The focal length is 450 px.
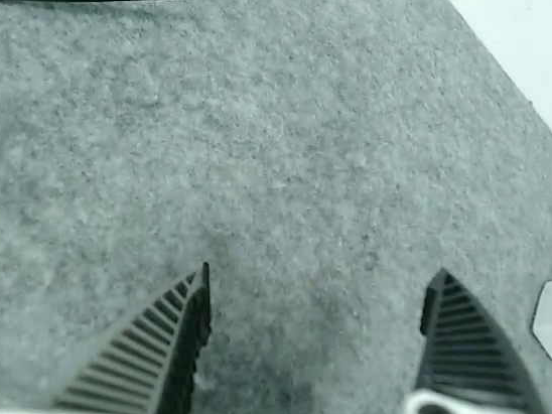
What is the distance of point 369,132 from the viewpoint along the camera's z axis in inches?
8.32

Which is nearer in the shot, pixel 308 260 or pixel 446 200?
pixel 308 260

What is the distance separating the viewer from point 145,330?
0.10 metres

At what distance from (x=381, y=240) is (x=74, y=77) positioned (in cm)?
13.5

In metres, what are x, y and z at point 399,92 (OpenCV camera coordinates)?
(0.062, -0.058, 0.231)

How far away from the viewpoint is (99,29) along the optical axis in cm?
15.1

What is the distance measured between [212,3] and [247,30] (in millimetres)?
17

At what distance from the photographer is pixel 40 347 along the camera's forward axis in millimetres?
119

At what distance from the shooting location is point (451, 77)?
26.0 centimetres

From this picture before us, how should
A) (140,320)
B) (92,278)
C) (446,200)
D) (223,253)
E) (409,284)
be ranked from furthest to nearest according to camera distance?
1. (446,200)
2. (409,284)
3. (223,253)
4. (92,278)
5. (140,320)

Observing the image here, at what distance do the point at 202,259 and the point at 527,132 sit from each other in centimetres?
23.5

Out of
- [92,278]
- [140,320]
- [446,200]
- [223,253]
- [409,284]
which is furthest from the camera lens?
[446,200]

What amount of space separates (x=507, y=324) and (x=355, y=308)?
95 millimetres

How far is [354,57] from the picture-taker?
0.722 feet

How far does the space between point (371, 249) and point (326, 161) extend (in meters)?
0.04

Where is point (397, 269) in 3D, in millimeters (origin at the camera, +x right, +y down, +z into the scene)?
(52, 27, 198)

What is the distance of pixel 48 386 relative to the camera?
0.12 m

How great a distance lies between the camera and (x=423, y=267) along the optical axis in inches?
8.16

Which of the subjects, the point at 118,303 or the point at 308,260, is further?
the point at 308,260

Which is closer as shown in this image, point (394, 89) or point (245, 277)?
point (245, 277)

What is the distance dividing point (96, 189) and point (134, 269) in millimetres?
27

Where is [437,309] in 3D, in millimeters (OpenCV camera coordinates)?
(37, 24, 108)

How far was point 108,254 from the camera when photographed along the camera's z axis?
13.4cm
